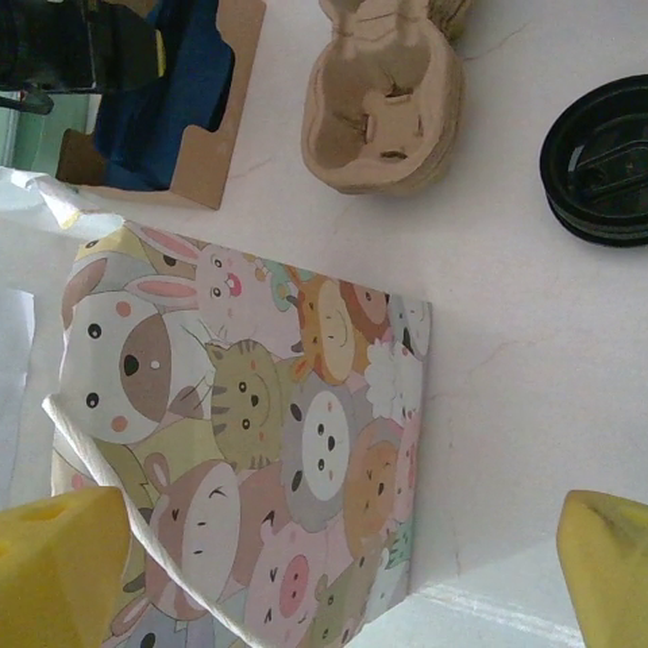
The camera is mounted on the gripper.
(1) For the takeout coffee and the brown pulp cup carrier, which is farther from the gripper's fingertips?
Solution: the brown pulp cup carrier
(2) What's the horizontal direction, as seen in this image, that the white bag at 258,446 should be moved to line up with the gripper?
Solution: right
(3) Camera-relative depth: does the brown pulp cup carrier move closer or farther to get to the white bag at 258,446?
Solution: closer
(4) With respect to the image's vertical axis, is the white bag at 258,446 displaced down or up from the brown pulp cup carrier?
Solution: down
